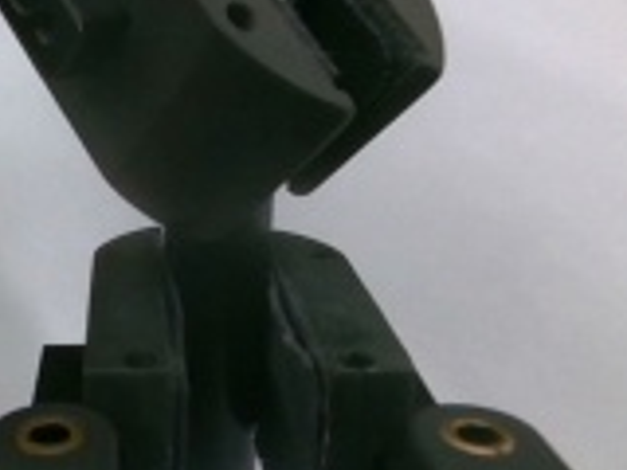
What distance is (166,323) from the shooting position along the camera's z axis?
79 mm

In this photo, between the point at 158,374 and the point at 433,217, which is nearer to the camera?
the point at 158,374

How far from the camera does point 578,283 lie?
24.8 centimetres

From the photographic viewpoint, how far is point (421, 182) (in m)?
0.29

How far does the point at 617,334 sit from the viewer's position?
0.23 m

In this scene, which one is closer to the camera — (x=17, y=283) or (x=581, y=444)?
(x=581, y=444)

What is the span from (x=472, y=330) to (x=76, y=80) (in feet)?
0.59

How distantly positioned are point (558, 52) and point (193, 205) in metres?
0.31

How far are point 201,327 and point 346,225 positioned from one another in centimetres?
18.6

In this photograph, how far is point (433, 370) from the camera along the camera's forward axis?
0.22 m

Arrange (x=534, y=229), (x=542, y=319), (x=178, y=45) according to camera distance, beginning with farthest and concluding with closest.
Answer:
(x=534, y=229), (x=542, y=319), (x=178, y=45)

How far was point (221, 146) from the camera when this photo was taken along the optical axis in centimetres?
6.1

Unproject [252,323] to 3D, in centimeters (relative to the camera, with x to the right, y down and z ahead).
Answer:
(-0.7, 0.9, 8.8)

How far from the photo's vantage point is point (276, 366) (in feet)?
0.28

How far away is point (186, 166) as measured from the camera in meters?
0.06

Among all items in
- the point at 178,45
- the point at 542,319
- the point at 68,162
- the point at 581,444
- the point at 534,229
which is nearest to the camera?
the point at 178,45

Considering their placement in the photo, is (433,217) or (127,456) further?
(433,217)

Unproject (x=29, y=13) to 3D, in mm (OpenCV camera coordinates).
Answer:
(-24, -19, 68)

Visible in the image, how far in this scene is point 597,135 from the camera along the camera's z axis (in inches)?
12.02

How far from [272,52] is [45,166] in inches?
10.41

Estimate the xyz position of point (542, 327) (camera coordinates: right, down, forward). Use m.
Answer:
(0.057, 0.024, 0.235)

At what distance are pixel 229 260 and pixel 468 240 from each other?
188mm
